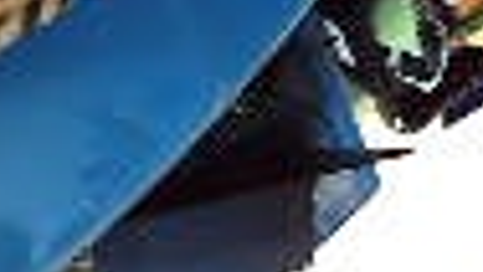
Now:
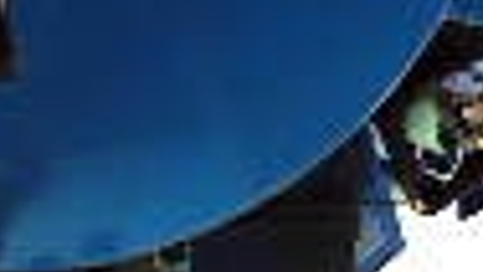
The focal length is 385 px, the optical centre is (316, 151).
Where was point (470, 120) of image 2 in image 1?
[455, 10]
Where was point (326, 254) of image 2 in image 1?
[283, 216]
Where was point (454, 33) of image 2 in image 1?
out of view
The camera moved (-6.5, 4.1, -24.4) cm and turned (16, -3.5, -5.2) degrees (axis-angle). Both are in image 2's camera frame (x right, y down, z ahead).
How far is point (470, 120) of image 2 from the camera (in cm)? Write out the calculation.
In image 1: (455, 10)
Lens distortion: too large to triangulate
Depth by eye ≈ 118.2 cm
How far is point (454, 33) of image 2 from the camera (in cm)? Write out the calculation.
In image 1: out of view, so can't triangulate
Depth by eye ≈ 106.8 cm
